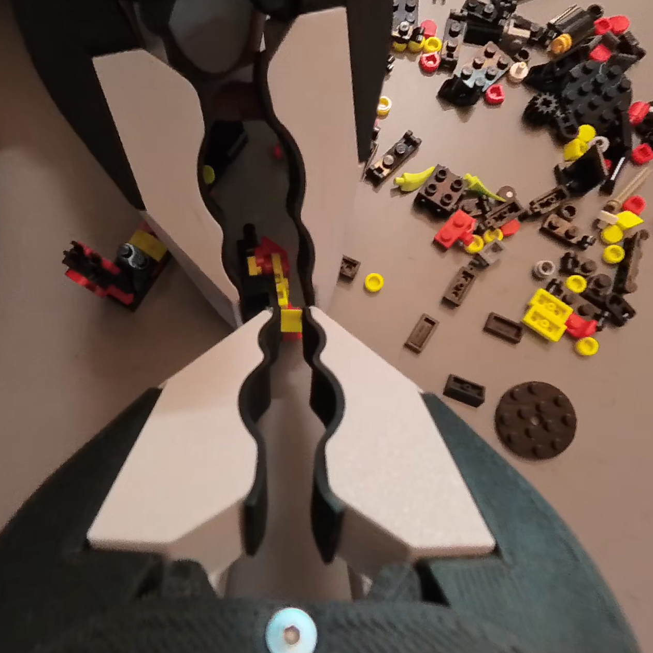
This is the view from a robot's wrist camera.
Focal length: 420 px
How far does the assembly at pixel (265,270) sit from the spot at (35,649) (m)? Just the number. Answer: 0.14
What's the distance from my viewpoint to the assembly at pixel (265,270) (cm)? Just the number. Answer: 17
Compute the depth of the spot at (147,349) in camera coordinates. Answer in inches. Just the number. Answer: 7
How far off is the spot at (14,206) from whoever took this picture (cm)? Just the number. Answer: 19
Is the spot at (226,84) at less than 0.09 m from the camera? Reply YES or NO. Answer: NO
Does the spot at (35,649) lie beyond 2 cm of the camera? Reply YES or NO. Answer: YES
